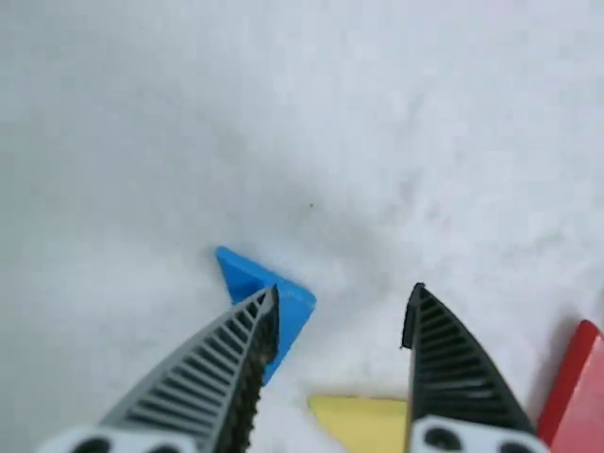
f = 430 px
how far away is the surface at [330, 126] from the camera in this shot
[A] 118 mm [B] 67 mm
A
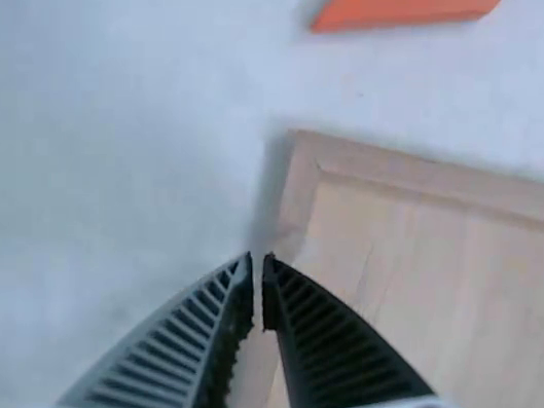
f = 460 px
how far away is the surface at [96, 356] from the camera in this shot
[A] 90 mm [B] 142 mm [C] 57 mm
B
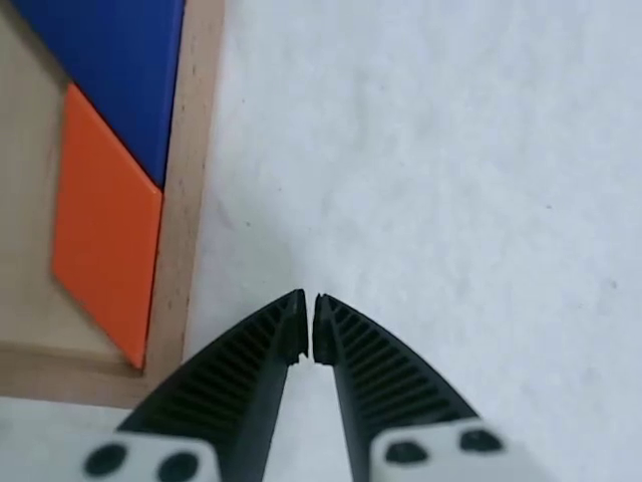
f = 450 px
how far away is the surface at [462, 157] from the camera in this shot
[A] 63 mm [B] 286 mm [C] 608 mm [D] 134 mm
D
